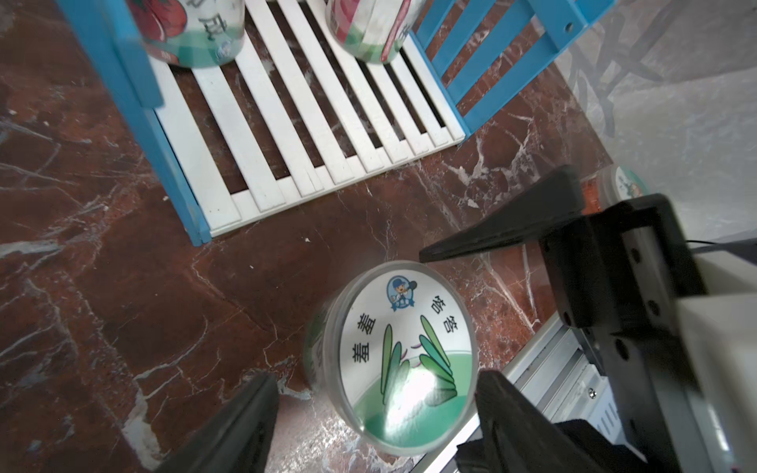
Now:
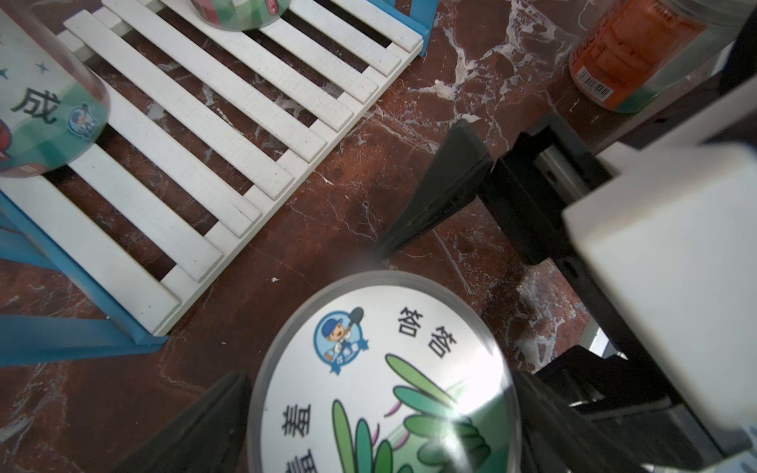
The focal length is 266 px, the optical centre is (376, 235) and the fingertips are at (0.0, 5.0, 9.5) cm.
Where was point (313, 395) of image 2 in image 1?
[378, 315]
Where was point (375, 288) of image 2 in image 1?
[425, 276]
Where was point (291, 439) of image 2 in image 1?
[360, 332]
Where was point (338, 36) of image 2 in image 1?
[414, 101]
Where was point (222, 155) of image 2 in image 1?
[308, 129]
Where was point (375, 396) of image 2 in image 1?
[409, 334]
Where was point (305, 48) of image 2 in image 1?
[391, 95]
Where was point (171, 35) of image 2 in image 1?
[304, 25]
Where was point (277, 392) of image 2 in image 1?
[360, 302]
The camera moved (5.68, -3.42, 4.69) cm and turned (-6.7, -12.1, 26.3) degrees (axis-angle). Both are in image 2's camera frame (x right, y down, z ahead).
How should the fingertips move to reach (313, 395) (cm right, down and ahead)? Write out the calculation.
In image 1: (378, 315)
Lens distortion: small
Corrected for the turn = (378, 315) rotated by (6.7, 12.1, -26.3) degrees = (461, 263)
Parallax in x = 461 - 313 = 148 px
Pixels from centre = 461 - 376 = 85 px
Depth = (focal length * move right - pixels from centre * move ahead) / parallax = (266 * 5.68 - 85 * 4.69) / 148 = (1510.88 - 398.65) / 148 = 1112.23 / 148 = 7.5 cm
Right of the camera: about -1.8 cm
Down from the camera: about 4.2 cm
Offset = (right, down, depth) - fingertips = (-1.8, 4.2, 7.5) - (0.0, 5.0, 9.5) = (-1.8, -0.8, -2.0) cm
Between the fingers? maybe
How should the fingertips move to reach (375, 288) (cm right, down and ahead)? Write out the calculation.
In image 1: (425, 276)
Lens distortion: small
Corrected for the turn = (425, 276) rotated by (6.7, 12.1, -26.3) degrees = (491, 207)
Parallax in x = 491 - 375 = 116 px
Pixels from centre = 491 - 376 = 115 px
Depth = (focal length * move right - pixels from centre * move ahead) / parallax = (266 * 5.68 - 115 * 4.69) / 116 = (1510.88 - 539.35) / 116 = 971.53 / 116 = 8.4 cm
Right of the camera = (x - centre x) * depth / focal length = (375 - 376) * 8.4 / 266 = 0.0 cm
Down from the camera = (y - centre y) * depth / focal length = (288 - 235) * 8.4 / 266 = 1.7 cm
Offset = (right, down, depth) - fingertips = (0.0, 1.7, 8.4) - (0.0, 5.0, 9.5) = (0.0, -3.3, -1.1) cm
Between the fingers? no
